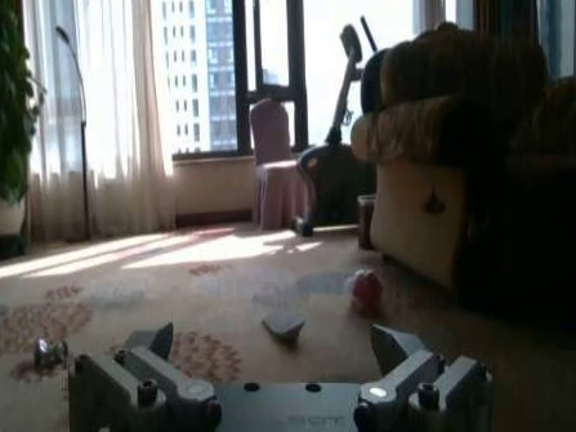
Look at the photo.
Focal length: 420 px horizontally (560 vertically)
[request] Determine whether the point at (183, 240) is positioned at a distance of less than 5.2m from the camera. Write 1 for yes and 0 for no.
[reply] 1
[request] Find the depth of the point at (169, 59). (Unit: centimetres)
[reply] approx. 405.9cm
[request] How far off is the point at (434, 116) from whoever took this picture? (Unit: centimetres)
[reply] approx. 171.0cm
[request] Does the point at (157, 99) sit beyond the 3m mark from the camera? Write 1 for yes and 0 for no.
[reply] 1
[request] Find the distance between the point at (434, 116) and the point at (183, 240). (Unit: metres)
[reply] approx. 2.258m
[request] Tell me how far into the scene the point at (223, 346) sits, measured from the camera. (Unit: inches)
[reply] approx. 61.2in
